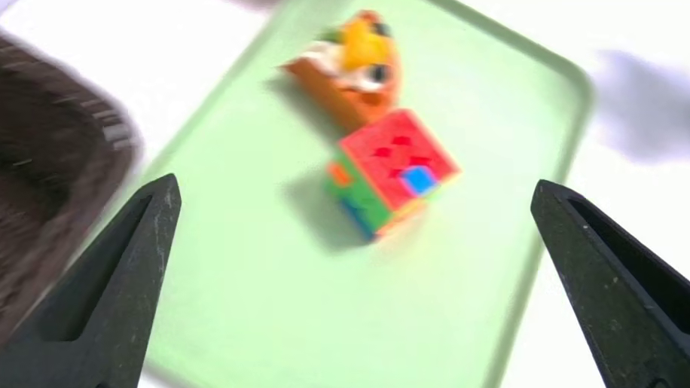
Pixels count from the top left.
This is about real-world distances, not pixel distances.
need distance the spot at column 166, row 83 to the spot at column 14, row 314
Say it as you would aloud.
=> two hundred nineteen millimetres
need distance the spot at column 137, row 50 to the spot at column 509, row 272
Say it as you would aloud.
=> three hundred twenty-six millimetres
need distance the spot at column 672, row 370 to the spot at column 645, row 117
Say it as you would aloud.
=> four hundred forty millimetres
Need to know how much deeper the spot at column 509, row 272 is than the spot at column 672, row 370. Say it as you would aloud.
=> two hundred seventy-six millimetres
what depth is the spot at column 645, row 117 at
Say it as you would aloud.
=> four hundred forty-eight millimetres
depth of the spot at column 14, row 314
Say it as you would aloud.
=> one hundred eighty-nine millimetres
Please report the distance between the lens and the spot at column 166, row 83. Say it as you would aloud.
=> three hundred sixty-three millimetres
